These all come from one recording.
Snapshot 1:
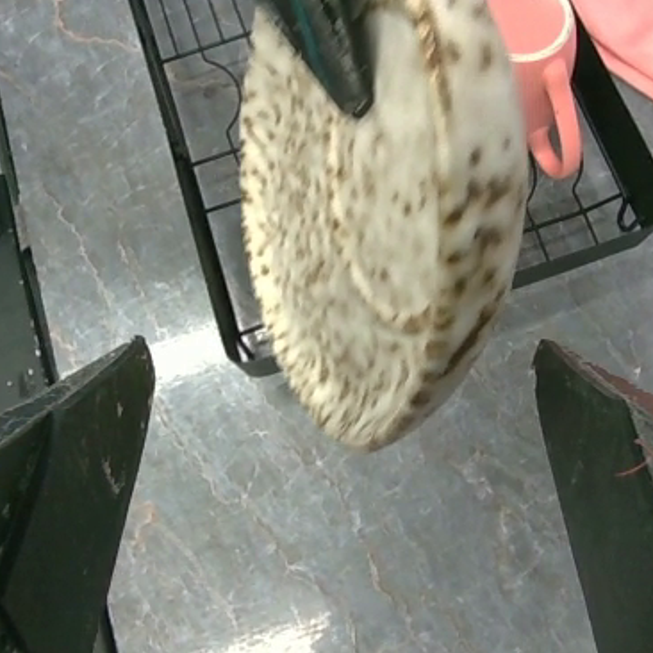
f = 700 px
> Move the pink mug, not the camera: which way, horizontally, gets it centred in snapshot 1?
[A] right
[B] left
[B] left
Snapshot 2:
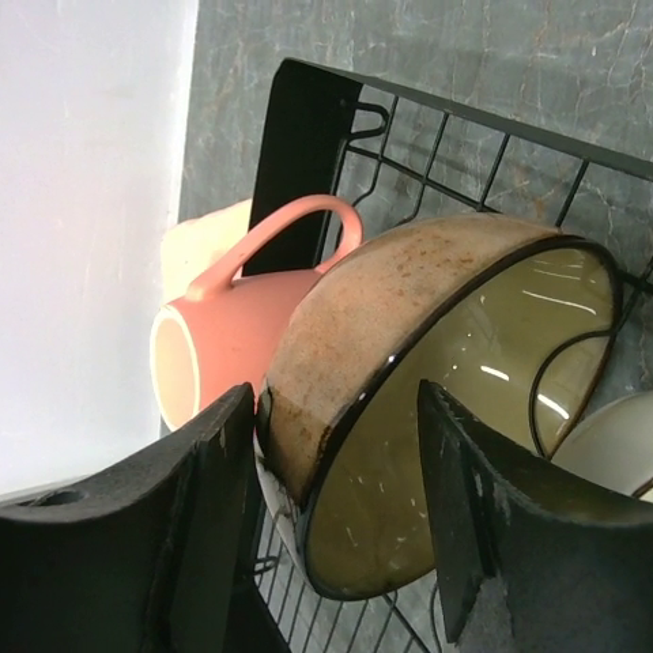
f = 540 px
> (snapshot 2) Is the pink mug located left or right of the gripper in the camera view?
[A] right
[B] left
[B] left
